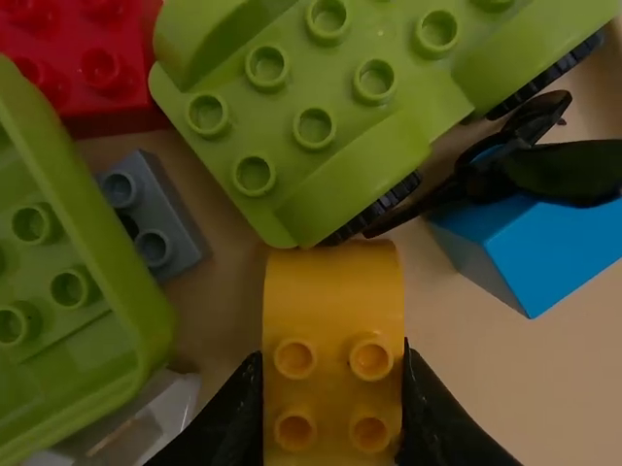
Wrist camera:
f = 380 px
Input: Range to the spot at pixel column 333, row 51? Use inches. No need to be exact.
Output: I'd say 3 in.
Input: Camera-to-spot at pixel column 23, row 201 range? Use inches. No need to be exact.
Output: The camera is 3 in from the spot at pixel column 23, row 201.
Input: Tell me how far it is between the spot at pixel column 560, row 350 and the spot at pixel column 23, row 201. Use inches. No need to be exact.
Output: It's about 5 in.
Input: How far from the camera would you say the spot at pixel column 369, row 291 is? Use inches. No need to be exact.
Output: Close to 3 in.
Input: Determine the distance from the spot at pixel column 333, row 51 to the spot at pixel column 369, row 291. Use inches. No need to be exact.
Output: 2 in or so.
